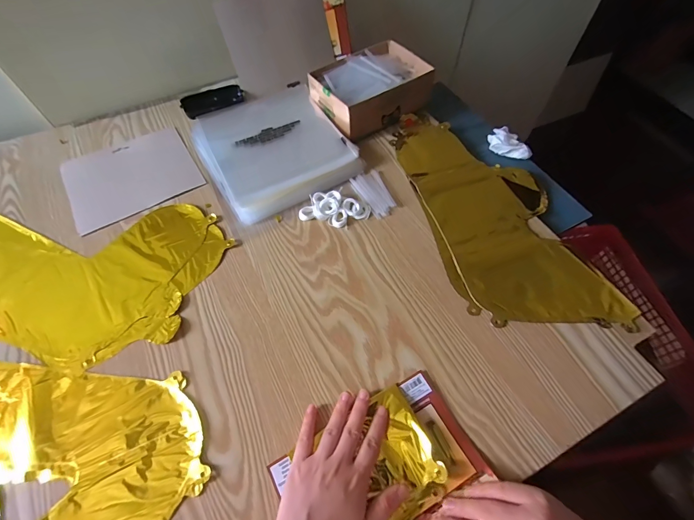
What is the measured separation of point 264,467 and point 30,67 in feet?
2.460

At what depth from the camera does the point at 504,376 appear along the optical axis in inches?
15.57

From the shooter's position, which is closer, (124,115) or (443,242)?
(443,242)

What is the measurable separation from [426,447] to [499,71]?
1.554 meters

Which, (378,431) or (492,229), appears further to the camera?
(492,229)

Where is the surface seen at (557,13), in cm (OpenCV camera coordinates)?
(69.7, -81.7, 113.8)

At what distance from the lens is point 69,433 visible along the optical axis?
0.371 metres

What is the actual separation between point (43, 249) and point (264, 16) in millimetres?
531

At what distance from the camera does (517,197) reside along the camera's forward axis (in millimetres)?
547

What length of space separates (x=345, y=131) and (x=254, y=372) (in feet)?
1.342

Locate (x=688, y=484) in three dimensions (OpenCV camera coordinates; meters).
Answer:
(0.550, 0.362, 0.553)

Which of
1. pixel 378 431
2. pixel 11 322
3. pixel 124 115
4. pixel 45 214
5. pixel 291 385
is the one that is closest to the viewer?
pixel 378 431

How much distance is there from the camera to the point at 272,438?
366 mm

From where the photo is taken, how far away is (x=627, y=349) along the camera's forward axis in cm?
40.8

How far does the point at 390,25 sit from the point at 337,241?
0.699 meters

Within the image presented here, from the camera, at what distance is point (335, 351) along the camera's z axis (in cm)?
41.3

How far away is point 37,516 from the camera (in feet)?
1.113

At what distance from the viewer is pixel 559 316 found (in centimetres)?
43.0

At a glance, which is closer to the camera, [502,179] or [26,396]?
[26,396]

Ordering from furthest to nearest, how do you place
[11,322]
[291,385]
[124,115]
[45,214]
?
[124,115], [45,214], [11,322], [291,385]

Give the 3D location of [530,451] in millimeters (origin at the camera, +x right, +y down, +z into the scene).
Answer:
(189, 198, 355)

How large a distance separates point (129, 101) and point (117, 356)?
0.555 m

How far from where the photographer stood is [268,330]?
0.430m
